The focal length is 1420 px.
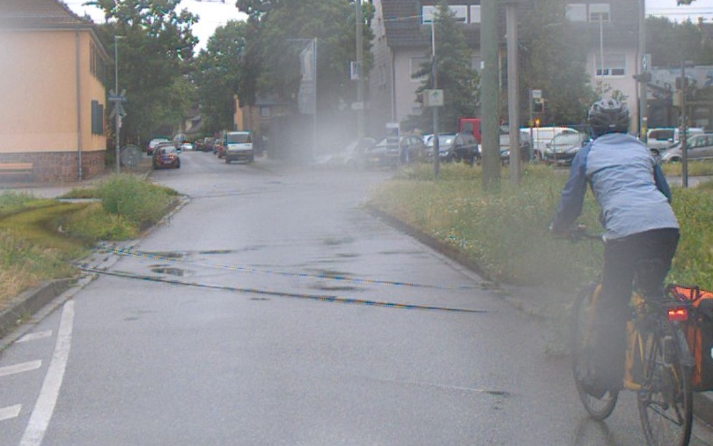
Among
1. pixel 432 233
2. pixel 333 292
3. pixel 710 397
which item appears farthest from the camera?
pixel 432 233

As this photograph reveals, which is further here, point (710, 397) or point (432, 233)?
point (432, 233)

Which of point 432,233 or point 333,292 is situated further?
point 432,233

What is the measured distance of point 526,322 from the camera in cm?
1104

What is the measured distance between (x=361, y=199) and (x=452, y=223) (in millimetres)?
12510

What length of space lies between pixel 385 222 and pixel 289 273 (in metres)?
11.5

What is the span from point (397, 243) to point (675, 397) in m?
14.0

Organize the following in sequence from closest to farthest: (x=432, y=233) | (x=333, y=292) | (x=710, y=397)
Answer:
(x=710, y=397) < (x=333, y=292) < (x=432, y=233)

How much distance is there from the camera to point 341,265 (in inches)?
671

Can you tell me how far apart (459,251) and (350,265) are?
160 centimetres

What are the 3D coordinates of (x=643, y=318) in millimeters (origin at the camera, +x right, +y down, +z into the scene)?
(1392, 441, 6992)

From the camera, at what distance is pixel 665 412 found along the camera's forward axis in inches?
261

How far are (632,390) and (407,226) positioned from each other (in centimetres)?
1739

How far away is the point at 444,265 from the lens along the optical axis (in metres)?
16.7

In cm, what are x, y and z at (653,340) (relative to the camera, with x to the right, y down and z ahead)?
(141, 53, 684)

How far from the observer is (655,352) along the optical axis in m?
6.89

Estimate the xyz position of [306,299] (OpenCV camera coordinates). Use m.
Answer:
(-0.47, 0.69, 13.53)

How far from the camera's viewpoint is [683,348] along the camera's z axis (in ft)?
22.5

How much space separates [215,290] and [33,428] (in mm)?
7228

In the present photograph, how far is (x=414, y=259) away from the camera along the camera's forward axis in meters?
17.5

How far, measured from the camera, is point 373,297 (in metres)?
13.5

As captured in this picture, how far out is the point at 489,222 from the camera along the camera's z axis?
18.7m
